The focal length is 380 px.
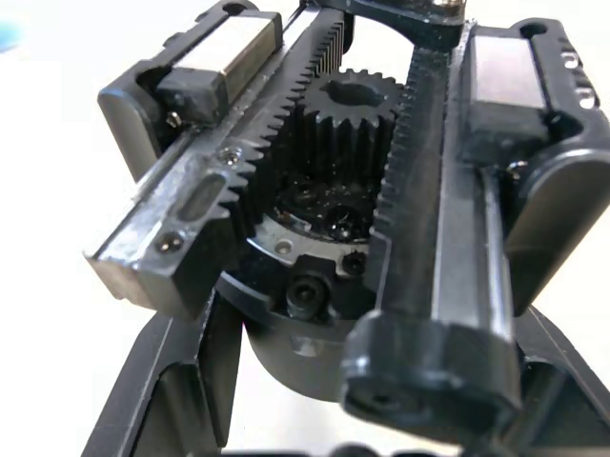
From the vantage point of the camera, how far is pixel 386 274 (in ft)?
0.20

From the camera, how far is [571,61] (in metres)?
0.07

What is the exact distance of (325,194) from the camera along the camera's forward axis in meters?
0.07

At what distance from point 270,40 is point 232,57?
11mm

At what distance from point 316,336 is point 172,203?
0.03 m

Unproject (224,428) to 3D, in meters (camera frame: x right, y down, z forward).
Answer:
(-0.016, 0.039, 0.072)

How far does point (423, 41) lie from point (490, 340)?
0.06m

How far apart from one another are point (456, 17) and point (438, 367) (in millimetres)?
63

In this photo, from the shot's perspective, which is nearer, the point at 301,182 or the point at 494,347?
the point at 494,347

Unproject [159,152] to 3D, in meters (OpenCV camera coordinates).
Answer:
(-0.025, -0.013, 0.064)

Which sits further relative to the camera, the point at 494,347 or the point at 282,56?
the point at 282,56

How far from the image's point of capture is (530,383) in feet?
0.21

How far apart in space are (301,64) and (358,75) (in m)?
0.01

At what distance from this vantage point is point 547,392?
0.06 m

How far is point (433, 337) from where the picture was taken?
2.08 inches

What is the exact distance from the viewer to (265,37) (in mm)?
68

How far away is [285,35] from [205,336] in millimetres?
61

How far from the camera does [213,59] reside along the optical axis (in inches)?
2.44

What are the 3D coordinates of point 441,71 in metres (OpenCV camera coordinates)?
(0.025, -0.028, 0.068)

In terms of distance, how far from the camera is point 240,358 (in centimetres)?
8.2
